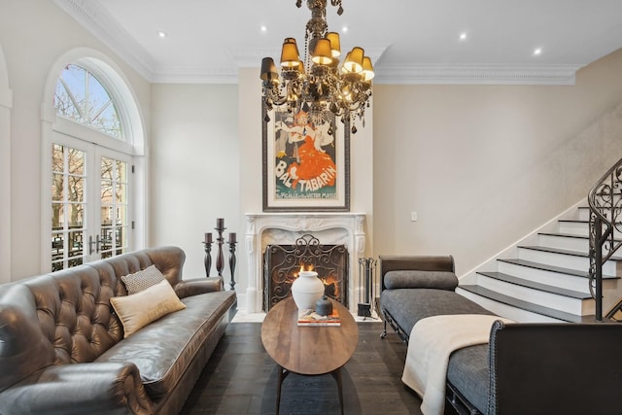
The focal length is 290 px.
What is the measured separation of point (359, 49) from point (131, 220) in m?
3.67

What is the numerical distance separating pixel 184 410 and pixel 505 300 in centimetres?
343

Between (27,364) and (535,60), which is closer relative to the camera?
(27,364)

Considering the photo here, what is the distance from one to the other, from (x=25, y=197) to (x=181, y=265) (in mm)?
1410

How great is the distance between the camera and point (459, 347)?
5.82 feet

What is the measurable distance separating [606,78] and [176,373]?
6298mm

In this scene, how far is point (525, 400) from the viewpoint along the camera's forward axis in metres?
1.38

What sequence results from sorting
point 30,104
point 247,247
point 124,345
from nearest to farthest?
point 124,345 < point 30,104 < point 247,247

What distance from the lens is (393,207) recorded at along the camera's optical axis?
13.8 feet

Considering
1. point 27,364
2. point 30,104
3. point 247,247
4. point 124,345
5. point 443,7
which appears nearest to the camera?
point 27,364

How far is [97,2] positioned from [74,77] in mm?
783

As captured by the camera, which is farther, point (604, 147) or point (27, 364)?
point (604, 147)

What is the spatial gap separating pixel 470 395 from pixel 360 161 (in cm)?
282

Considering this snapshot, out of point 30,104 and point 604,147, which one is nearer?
point 30,104

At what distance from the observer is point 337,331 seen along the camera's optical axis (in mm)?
2076

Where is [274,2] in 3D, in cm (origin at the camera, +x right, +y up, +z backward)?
(-36, 200, -288)

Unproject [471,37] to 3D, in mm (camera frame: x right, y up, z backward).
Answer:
(1891, 1999, -3461)

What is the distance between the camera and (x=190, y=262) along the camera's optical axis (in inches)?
168

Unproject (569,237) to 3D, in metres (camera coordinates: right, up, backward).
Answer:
(3.36, -0.39, -3.83)

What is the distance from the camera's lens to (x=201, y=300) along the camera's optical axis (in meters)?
2.78

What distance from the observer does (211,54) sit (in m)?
3.87

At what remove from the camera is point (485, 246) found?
4.26 metres

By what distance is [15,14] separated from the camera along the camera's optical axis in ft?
7.39
